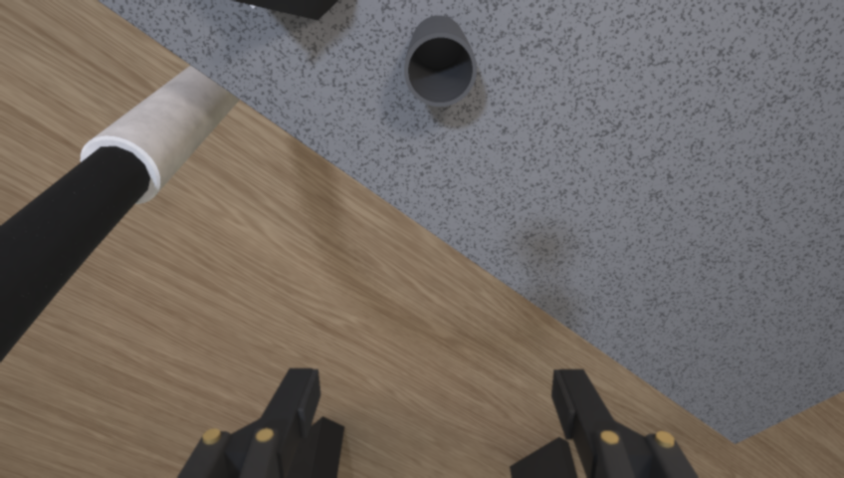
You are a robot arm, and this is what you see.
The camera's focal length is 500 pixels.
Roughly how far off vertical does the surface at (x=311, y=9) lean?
21°
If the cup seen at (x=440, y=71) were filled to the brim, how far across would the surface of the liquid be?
0.06 metres
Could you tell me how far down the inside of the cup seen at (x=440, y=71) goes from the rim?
0.09 metres
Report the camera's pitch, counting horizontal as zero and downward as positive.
55°
